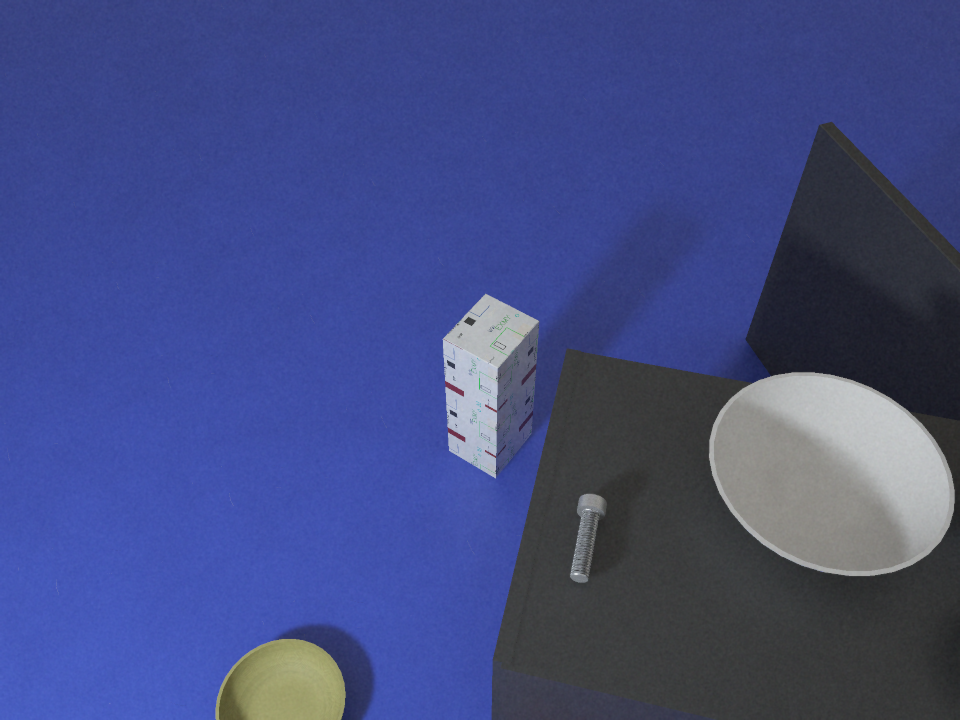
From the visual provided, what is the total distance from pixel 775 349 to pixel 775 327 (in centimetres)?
2.9

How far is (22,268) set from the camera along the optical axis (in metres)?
1.208

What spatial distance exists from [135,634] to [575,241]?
0.720 meters

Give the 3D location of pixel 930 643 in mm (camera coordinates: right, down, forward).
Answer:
(273, 172, 553)

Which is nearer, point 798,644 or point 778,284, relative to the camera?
point 798,644

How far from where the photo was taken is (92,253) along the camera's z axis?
4.019 feet

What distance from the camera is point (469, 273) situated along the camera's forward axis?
1.198 m

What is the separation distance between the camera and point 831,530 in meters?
0.596

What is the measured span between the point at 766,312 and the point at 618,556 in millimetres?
557

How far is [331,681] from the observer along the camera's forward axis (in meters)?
0.848

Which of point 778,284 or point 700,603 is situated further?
point 778,284

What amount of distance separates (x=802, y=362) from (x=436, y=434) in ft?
1.366

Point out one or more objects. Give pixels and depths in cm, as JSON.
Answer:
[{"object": "bolt", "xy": [587, 534], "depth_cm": 58.4}]

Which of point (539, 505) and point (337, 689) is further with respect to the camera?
point (337, 689)

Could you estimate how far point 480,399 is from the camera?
90.6cm

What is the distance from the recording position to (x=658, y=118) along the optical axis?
140.5cm

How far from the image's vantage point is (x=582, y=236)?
1.241 metres

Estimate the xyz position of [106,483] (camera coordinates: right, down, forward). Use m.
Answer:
(-0.409, 0.135, 1.000)
